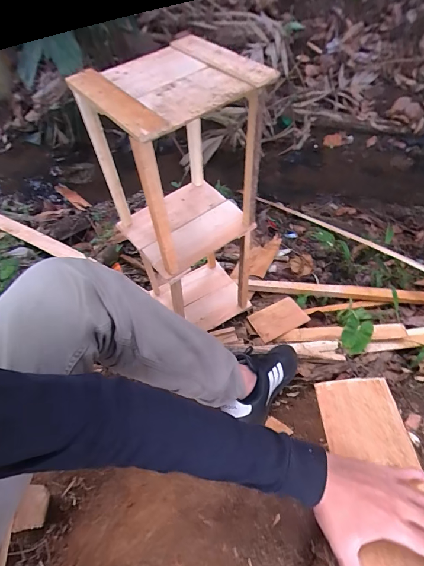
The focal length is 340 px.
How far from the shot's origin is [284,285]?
1.067 metres

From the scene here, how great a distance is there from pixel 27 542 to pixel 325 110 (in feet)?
7.060

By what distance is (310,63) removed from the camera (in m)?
2.014

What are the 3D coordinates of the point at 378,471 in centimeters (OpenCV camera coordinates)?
(20.0, 22.5, 40.3)

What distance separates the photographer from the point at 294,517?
0.538m

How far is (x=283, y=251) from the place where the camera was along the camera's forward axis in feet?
3.913

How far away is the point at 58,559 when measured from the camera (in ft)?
1.785

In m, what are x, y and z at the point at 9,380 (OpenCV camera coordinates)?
(-0.171, 0.082, 0.283)

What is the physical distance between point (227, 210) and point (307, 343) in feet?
1.395

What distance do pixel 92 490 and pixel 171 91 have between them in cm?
67.5

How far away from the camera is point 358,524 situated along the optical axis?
357mm

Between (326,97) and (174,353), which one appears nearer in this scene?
(174,353)

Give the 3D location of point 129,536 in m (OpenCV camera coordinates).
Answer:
(-0.136, 0.421, 0.559)

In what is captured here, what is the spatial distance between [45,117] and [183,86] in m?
1.971

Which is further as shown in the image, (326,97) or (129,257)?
(326,97)

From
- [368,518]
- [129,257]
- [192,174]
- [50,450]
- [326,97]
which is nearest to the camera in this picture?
[50,450]

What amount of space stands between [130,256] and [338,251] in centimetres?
73.9

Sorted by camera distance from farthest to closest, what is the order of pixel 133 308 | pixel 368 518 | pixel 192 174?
1. pixel 192 174
2. pixel 133 308
3. pixel 368 518

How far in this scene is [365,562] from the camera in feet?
1.249

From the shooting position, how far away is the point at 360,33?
2.034 metres

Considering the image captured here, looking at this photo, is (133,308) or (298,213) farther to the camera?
(298,213)

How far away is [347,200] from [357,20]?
143.0cm

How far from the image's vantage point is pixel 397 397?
2.453 feet
